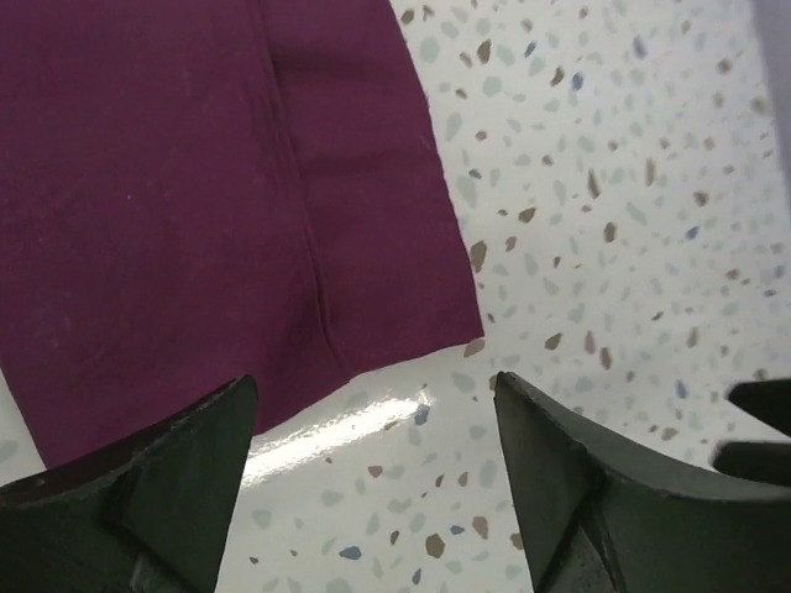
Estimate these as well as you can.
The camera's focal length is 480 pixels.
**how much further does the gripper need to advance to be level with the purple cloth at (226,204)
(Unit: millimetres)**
About 141 mm, forward only.

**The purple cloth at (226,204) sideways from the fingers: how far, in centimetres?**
9.0 cm to the left to line up with the purple cloth at (226,204).

